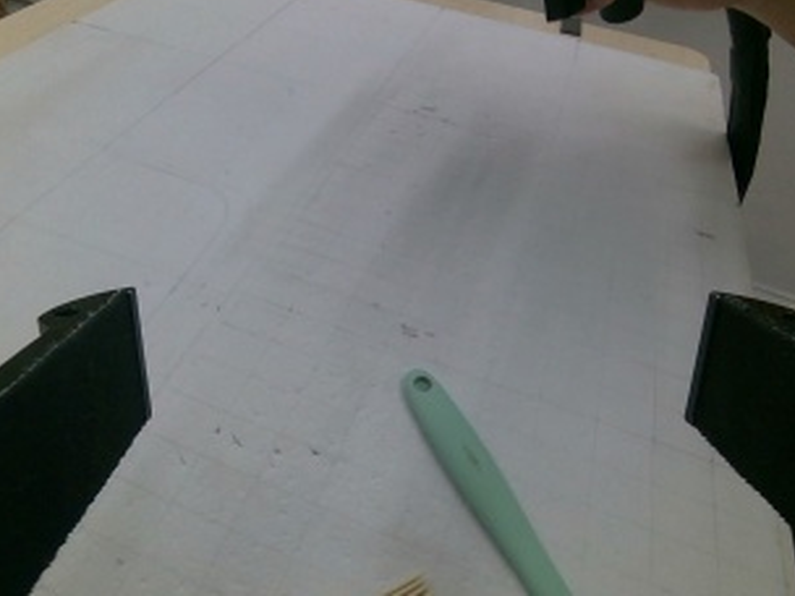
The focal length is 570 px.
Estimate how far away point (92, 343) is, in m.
0.081
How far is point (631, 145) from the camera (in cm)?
39.5
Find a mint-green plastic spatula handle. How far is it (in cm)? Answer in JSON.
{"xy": [458, 448], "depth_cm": 22.2}
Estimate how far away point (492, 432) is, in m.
0.234
